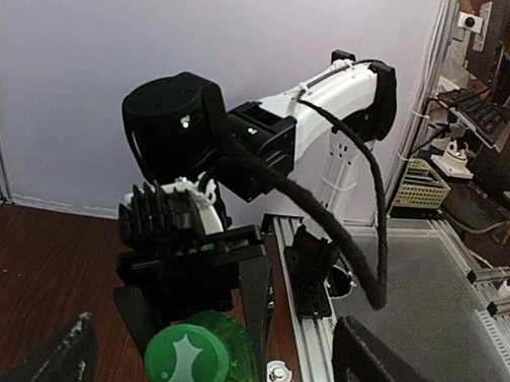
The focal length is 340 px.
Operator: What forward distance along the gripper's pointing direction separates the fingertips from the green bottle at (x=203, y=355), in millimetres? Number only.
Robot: 5
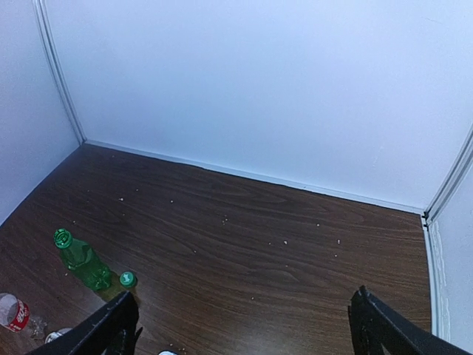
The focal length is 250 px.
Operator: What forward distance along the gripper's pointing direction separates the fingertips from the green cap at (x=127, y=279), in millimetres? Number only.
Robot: 239
